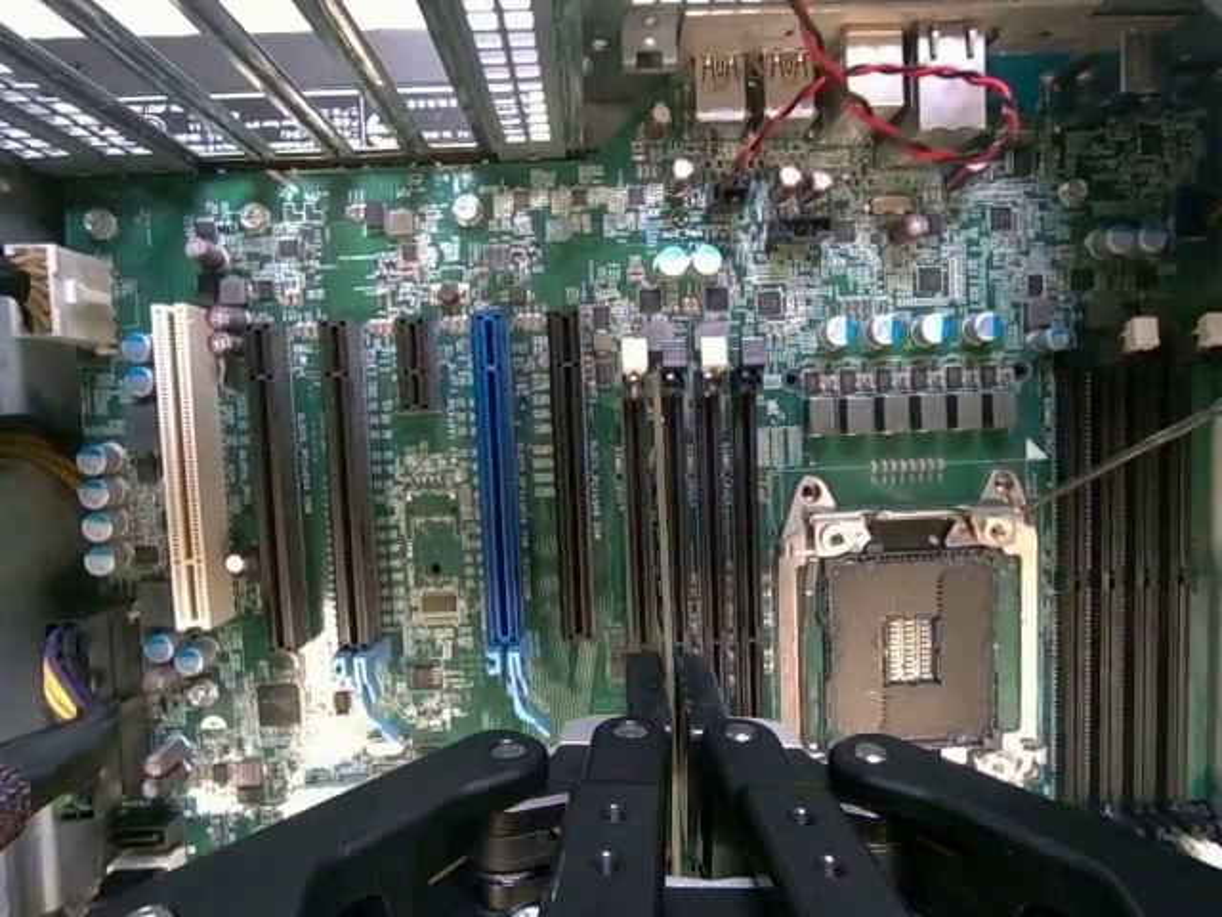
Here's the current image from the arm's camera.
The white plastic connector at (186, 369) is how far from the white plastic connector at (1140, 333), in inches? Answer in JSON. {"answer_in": 9.9}
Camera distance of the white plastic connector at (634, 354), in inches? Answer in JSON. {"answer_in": 7.7}
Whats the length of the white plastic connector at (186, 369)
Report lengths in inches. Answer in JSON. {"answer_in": 3.4}
